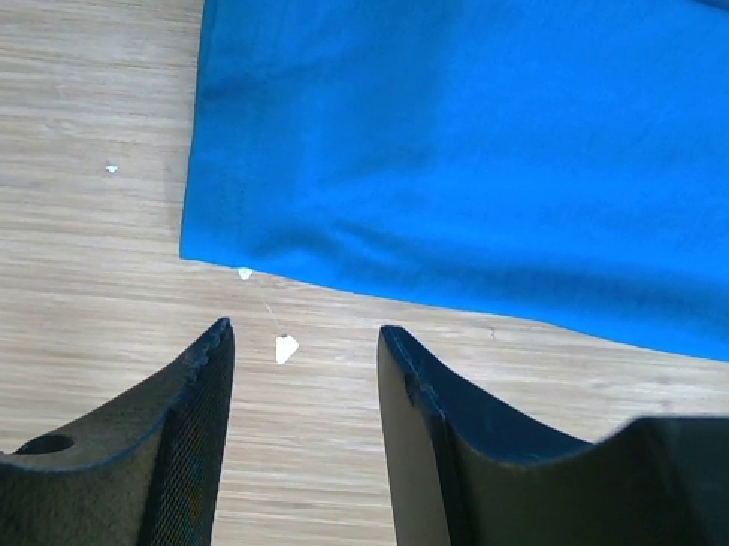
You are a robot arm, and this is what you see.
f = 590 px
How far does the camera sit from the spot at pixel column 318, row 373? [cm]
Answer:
roughly 25.2 centimeters
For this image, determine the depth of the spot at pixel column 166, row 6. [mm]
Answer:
roughly 166 millimeters
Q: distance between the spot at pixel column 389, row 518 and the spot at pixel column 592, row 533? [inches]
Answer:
roughly 11.4 inches
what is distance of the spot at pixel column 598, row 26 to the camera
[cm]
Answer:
roughly 17.3 centimeters
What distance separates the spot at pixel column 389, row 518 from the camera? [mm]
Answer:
roughly 313 millimeters
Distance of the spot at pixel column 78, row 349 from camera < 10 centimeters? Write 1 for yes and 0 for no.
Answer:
0
